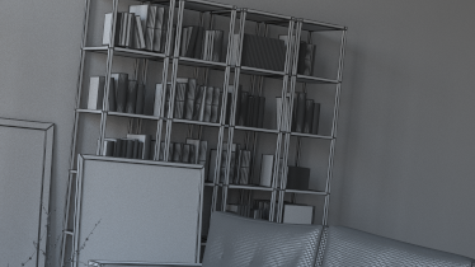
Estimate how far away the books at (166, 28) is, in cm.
783.4
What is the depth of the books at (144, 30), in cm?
775.9
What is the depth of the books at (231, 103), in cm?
825.6
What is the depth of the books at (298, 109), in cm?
848.4
